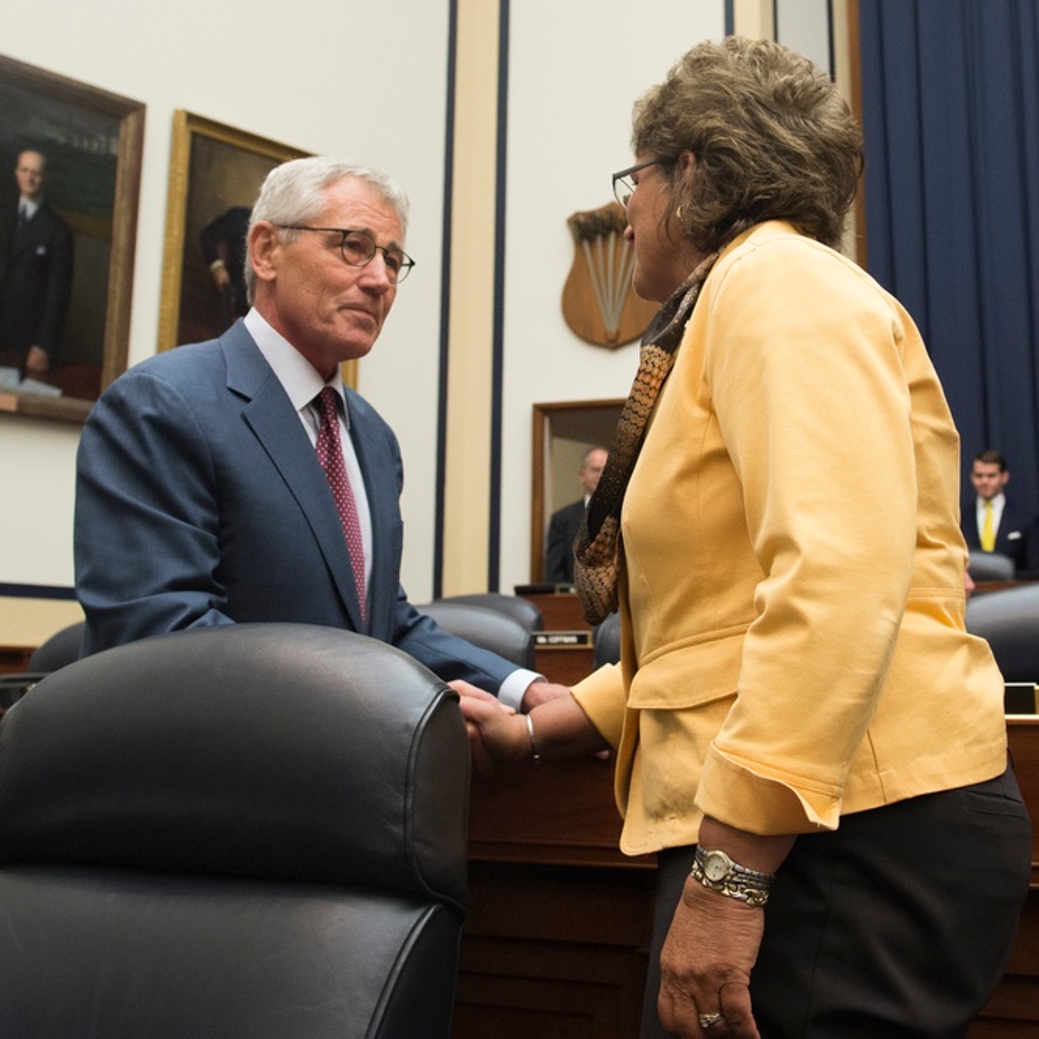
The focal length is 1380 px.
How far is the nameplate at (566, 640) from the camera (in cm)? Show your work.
Endpoints: (533, 639), (592, 639)
Real size ≈ 17.9 cm
Size in the image = 592 - 533 = 59 px
Distance = focal length × real size / size in the image = 1380 × 17.9 / 59 = 418.7 cm
